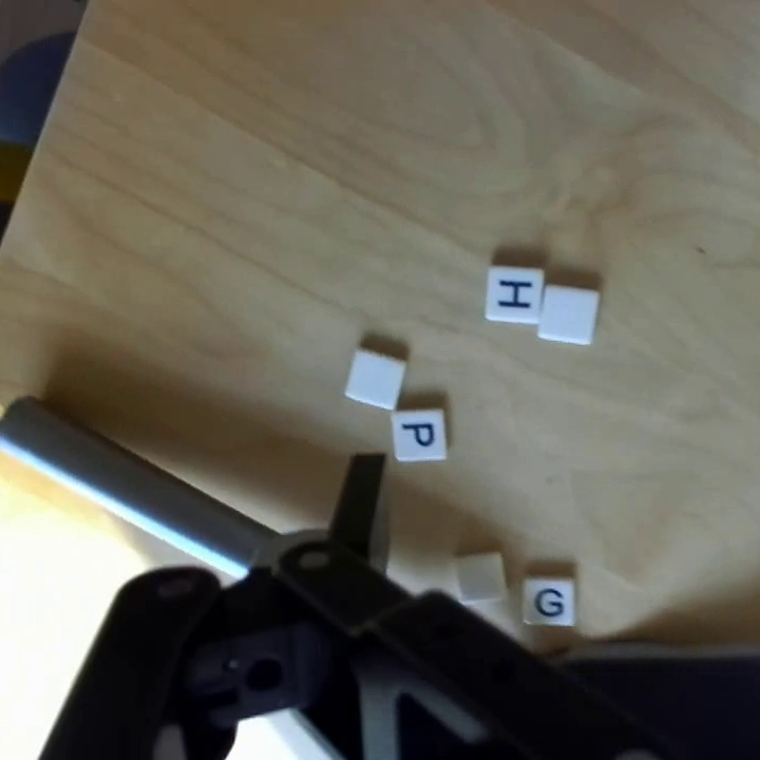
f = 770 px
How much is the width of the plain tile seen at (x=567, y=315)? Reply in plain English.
Best guess: 1.9 cm.
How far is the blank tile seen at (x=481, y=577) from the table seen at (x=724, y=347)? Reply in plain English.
Looks like 12.2 cm.
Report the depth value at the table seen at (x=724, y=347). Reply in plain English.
Around 26.6 cm.
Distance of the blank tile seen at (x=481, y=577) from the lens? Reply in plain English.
About 29.3 cm from the camera.
